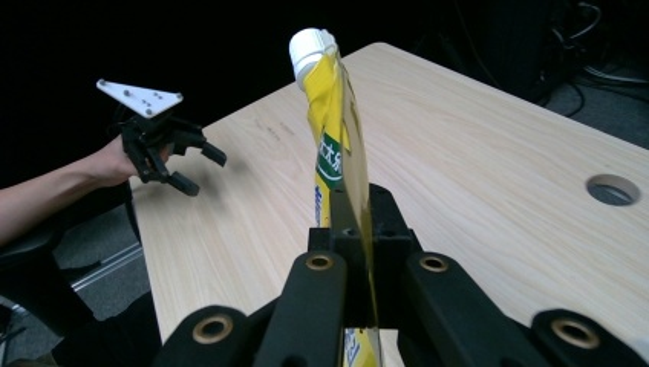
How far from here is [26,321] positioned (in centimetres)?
128.3

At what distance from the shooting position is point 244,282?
40.3cm

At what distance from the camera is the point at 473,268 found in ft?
1.148

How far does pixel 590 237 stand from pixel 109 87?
570mm

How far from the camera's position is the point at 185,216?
50.7cm

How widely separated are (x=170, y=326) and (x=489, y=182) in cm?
42.4

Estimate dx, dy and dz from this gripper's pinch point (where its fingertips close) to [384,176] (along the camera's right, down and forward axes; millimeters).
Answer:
(77, -16, 357)

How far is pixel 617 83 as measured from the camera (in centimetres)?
141.2

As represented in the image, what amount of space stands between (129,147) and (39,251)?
0.223 m

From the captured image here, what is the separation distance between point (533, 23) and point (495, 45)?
0.591 feet

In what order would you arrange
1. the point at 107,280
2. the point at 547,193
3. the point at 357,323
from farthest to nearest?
the point at 107,280
the point at 547,193
the point at 357,323

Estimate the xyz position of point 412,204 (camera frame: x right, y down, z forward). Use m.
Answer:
(0.113, 0.027, 0.426)

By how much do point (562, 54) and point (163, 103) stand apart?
156.2cm

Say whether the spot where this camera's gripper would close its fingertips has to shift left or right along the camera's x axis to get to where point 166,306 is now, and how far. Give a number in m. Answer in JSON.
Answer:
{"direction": "left", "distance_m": 0.202}

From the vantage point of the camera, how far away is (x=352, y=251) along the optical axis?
0.076m

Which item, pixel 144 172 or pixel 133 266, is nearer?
pixel 144 172

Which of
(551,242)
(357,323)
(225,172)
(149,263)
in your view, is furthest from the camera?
(225,172)

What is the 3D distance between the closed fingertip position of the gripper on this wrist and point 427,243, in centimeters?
29.8

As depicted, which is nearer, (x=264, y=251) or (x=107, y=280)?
(x=264, y=251)

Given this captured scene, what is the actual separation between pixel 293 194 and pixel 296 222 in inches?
2.07

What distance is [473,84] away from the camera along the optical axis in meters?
0.570

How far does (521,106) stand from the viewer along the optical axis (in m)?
0.505

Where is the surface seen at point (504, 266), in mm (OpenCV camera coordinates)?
(187, 87, 344)

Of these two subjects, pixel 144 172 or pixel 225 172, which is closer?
pixel 144 172

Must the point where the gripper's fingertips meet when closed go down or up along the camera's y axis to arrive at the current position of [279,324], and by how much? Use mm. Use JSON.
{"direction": "down", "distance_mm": 16}

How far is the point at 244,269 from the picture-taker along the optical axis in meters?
0.416

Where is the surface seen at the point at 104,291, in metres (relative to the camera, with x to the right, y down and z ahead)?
(-0.863, 0.426, 1.300)
